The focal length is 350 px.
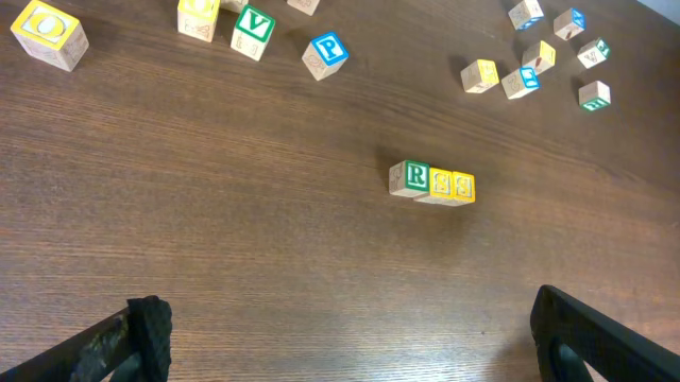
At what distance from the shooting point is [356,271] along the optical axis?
1.105 ft

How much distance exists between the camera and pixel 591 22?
0.631m

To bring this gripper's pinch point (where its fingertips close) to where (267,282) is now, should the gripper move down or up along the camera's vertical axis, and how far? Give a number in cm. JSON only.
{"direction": "down", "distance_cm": 4.6}

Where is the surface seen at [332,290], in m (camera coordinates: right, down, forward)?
(-0.008, 0.092, 0.323)

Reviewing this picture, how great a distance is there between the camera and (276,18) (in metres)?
0.359

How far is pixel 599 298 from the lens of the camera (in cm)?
47.5

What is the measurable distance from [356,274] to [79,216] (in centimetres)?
23.4

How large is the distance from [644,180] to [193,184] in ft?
2.335

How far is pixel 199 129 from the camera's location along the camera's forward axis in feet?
0.994

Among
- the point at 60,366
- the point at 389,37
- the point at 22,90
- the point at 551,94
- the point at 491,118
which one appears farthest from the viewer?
the point at 551,94

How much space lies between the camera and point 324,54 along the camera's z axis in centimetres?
33.6

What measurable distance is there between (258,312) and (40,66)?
0.259 metres

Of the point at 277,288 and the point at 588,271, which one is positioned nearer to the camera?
the point at 277,288

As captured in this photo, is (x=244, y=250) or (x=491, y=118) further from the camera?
(x=491, y=118)

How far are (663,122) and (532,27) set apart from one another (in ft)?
1.186

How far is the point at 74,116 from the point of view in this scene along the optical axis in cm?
26.6

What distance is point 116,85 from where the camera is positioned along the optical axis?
0.283 meters

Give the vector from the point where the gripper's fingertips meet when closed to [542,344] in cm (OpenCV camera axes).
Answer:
(5.3, 0.6, -0.7)

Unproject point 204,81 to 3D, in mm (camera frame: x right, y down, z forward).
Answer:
(-124, -101, 314)

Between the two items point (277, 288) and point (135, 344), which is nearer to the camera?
point (135, 344)

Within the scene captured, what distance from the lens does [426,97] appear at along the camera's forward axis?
42.2 cm

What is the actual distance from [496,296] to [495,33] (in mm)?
374

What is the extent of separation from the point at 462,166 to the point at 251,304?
11.38 inches

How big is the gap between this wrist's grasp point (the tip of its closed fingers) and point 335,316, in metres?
0.238

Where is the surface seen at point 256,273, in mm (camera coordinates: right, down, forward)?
(-72, 71, 298)

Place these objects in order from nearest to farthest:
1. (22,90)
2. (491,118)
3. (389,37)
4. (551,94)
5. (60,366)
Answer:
(60,366) < (22,90) < (389,37) < (491,118) < (551,94)

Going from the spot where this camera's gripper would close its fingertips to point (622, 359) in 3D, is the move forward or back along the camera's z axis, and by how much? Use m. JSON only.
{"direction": "back", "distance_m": 0.031}
